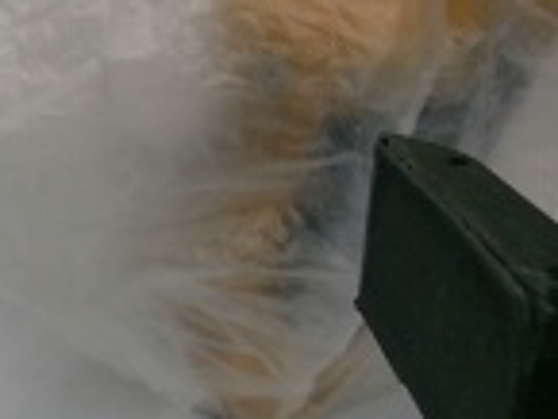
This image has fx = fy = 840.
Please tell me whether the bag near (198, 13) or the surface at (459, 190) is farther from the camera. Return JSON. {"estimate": "bag near (198, 13)"}
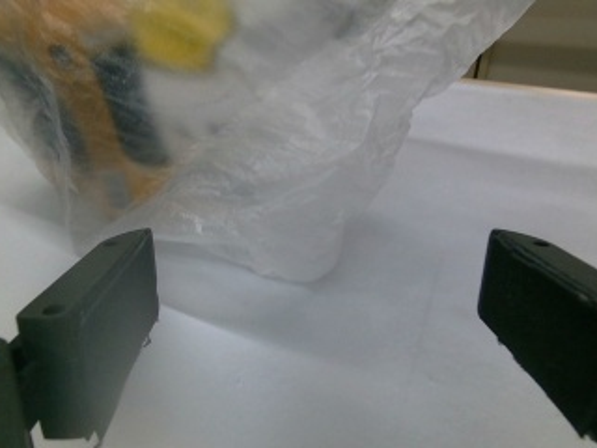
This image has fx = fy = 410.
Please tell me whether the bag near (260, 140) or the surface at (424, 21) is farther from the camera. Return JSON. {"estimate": "bag near (260, 140)"}
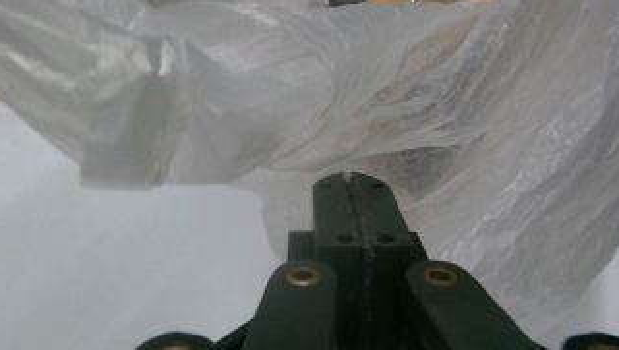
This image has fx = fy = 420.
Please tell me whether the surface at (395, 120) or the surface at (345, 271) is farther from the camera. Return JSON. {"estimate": "surface at (395, 120)"}
